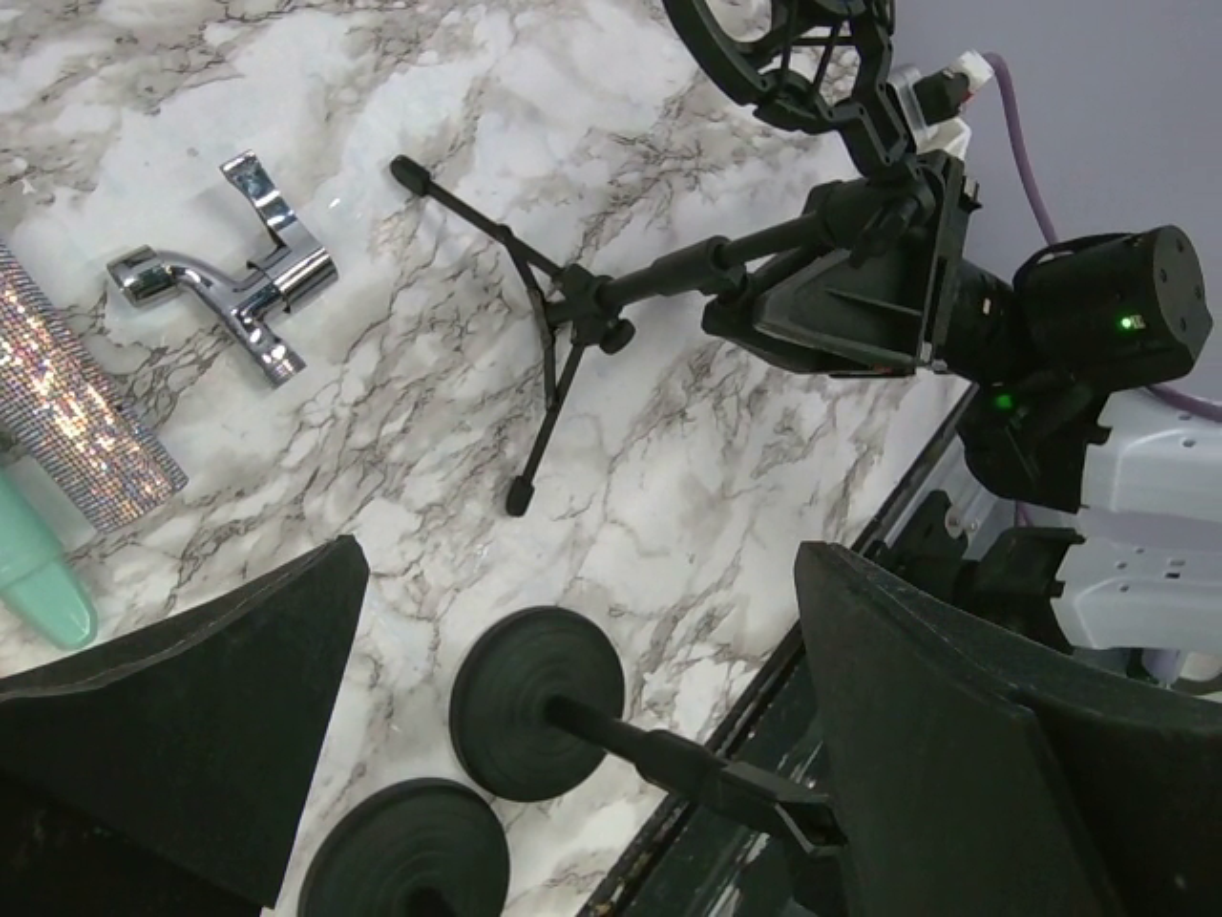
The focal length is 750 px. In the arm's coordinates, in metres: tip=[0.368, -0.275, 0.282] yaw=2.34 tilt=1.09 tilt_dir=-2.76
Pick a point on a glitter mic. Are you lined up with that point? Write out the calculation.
Glitter mic: at (65, 411)
Going straight down, the gripper lands at: (290, 547)
Offset right in the image ≈ -0.091 m
Offset up in the image ≈ 0.054 m
Image right, in the arm's axes = (cos(yaw), sin(yaw)) = (cos(2.34), sin(2.34)) = (-0.696, 0.718)
Image up, in the arm's axes = (-sin(yaw), cos(yaw)) = (-0.718, -0.696)
Move = offset right × image right + offset up × image up = -0.091 × (-0.696, 0.718) + 0.054 × (-0.718, -0.696) = (0.025, -0.103) m
Target = tip + move = (0.368, -0.275) + (0.025, -0.103) = (0.393, -0.378) m
Distance to move = √(0.025² + (-0.103)²) = 0.106 m
Lined up (within 0.02 m)? 0.106 ≥ 0.02, so no
